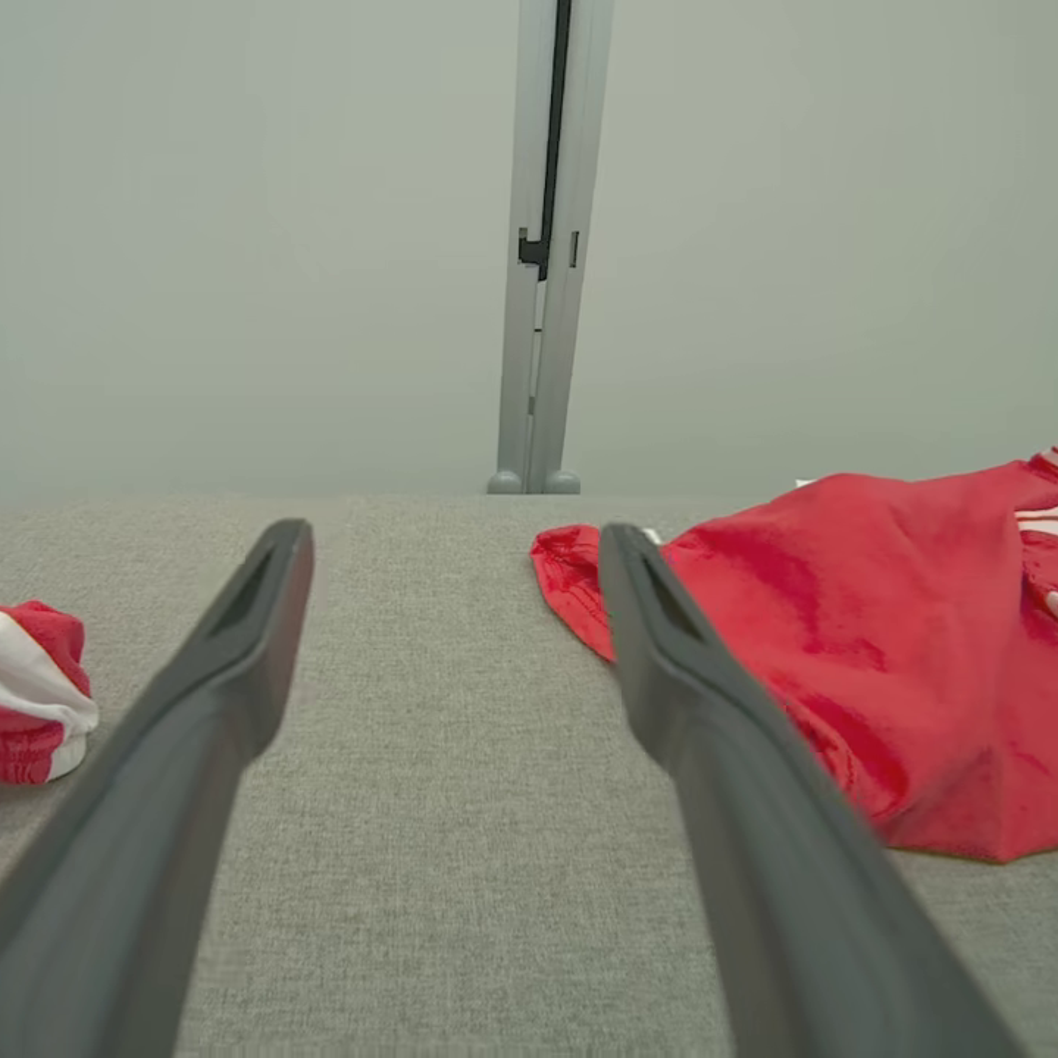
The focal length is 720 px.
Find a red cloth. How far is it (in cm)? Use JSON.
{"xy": [1011, 739], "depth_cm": 26.1}
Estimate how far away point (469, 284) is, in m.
0.729
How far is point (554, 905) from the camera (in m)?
0.219
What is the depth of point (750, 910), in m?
0.059
